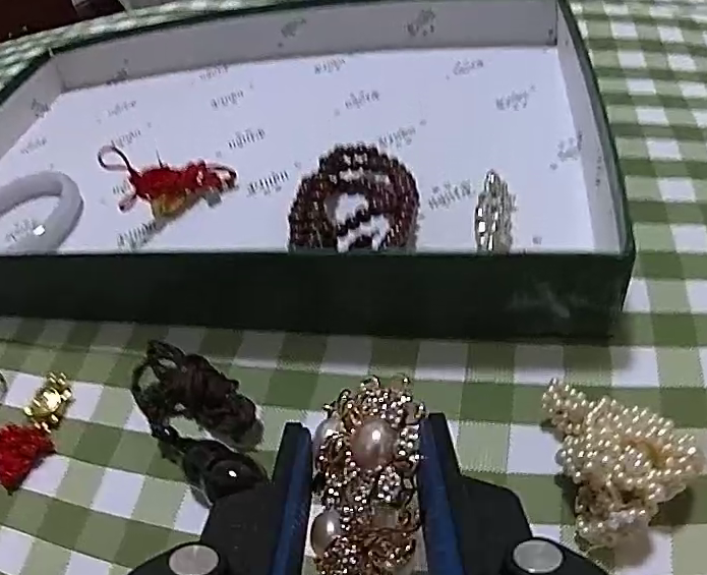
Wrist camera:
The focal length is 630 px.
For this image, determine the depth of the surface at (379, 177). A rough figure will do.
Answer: 24 cm
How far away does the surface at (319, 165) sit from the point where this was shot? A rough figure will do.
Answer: 24 cm
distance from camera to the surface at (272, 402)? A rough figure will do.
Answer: 18 cm
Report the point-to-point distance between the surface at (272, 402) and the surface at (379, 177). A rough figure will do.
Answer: 10 cm
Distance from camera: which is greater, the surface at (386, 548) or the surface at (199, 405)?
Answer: the surface at (199, 405)
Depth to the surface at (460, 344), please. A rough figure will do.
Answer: 19 cm
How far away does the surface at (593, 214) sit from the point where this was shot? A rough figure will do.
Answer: 21 cm
